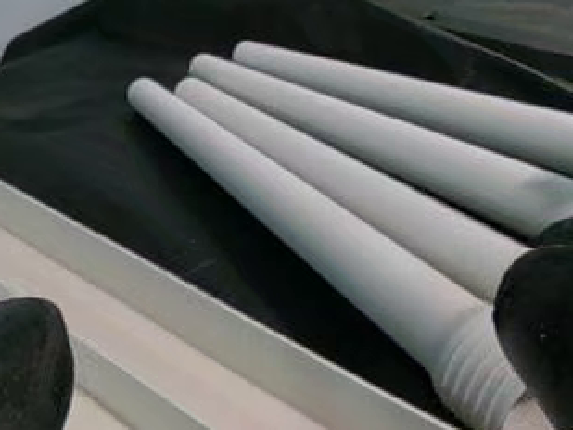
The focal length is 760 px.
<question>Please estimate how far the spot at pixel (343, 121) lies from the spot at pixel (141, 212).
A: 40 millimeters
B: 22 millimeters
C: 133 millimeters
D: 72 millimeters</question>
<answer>C</answer>
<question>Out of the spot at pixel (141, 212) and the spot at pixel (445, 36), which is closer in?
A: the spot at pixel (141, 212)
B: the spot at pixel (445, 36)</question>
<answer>A</answer>
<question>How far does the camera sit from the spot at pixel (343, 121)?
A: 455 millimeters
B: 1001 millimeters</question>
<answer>A</answer>
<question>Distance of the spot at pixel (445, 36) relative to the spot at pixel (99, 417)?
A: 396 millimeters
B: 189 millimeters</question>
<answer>A</answer>
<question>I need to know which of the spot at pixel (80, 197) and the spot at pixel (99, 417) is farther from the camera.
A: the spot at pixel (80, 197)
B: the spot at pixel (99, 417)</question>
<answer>A</answer>
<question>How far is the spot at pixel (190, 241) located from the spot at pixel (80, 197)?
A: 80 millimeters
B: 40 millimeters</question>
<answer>A</answer>
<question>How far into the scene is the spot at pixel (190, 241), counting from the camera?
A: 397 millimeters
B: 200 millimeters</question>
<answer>A</answer>
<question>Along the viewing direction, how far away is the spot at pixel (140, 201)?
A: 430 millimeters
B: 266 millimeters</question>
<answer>A</answer>
